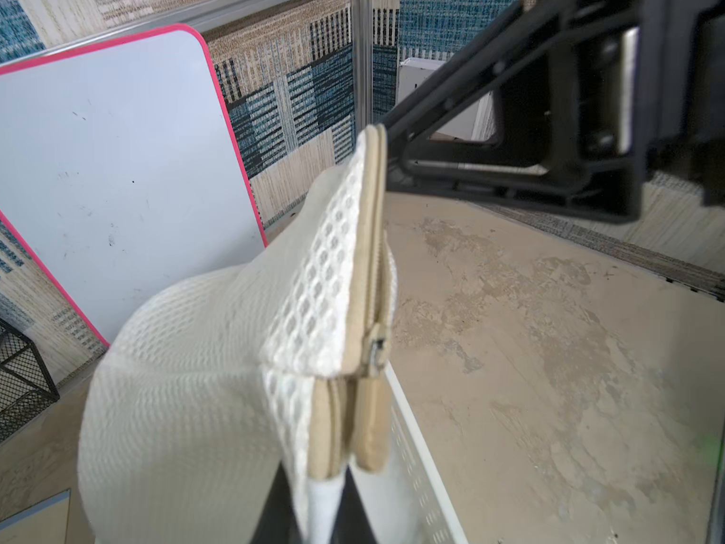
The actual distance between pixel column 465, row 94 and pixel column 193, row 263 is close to 393mm.
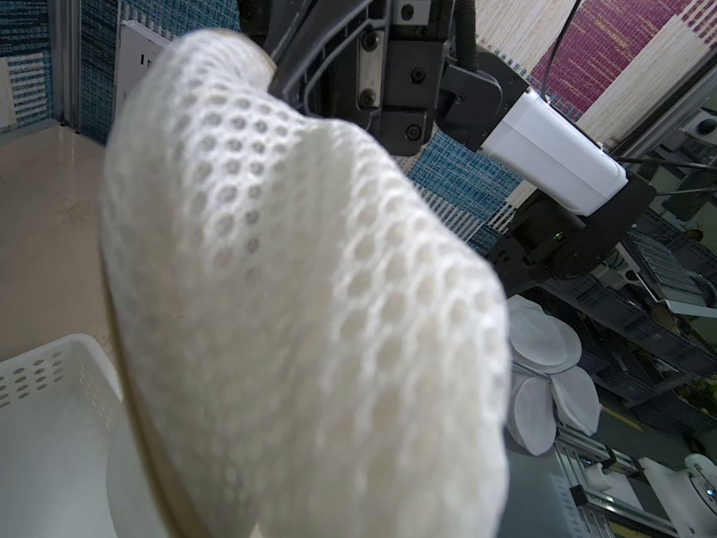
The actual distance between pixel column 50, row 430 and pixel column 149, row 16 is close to 620mm.
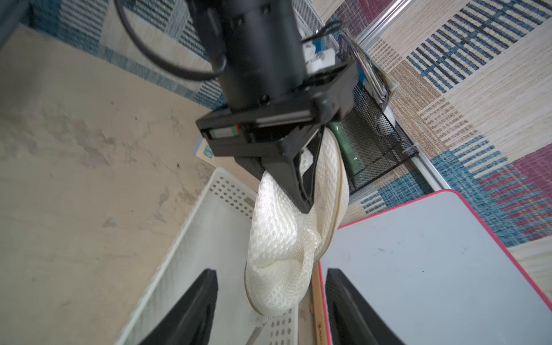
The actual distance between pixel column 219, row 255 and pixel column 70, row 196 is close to 258mm.
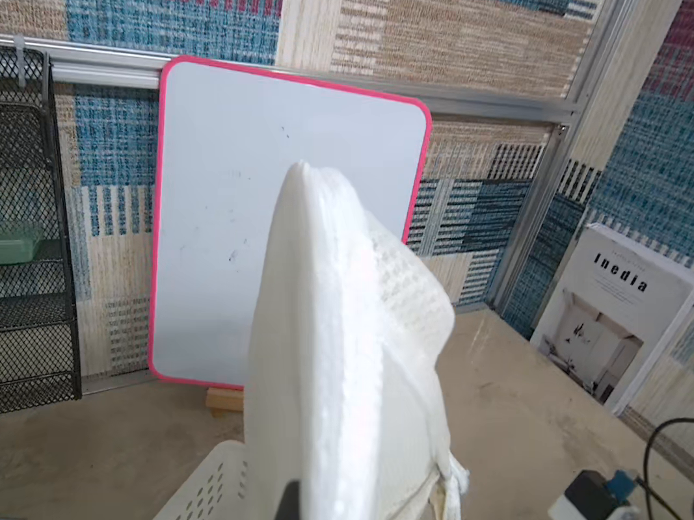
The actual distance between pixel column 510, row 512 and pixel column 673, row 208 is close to 486mm.
